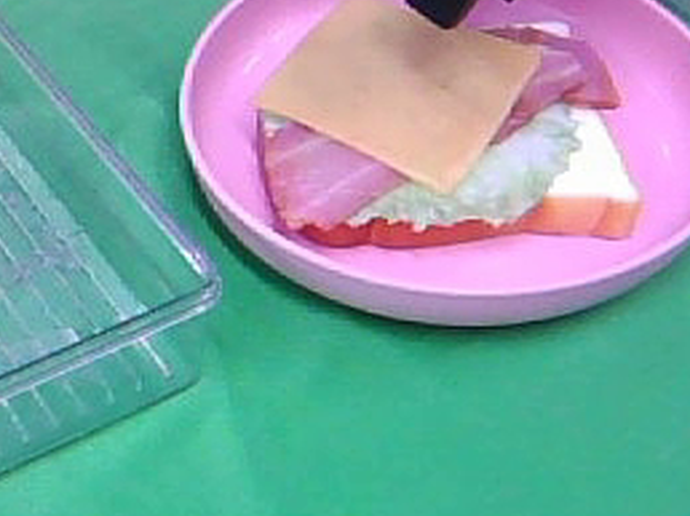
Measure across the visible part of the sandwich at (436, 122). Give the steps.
Real size: about 13.4 cm
Edge pixels: (258, 122), (608, 122)
Size in the image = 608 - 258 = 350 px
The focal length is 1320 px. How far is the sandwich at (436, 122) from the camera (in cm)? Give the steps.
Depth = focal length * real size / size in the image = 1320 * 13.4 / 350 = 50.5 cm
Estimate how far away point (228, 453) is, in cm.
44.1
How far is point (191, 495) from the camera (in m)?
0.43
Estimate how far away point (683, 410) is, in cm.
45.0
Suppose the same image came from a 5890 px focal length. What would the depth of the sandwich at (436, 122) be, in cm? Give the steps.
Depth = focal length * real size / size in the image = 5890 * 13.4 / 350 = 225.5 cm
